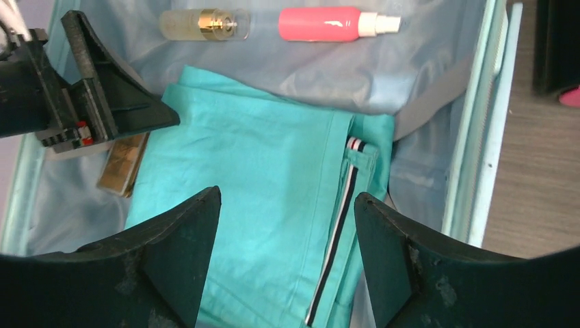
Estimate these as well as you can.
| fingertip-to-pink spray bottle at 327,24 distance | 22 centimeters. |
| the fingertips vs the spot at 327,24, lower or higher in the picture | Lower. |
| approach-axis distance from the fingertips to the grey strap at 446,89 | 9 centimeters. |
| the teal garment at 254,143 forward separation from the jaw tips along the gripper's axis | 11 centimeters. |
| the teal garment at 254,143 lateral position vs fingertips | Left: 3 centimeters. |
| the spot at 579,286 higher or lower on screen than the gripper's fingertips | Lower. |
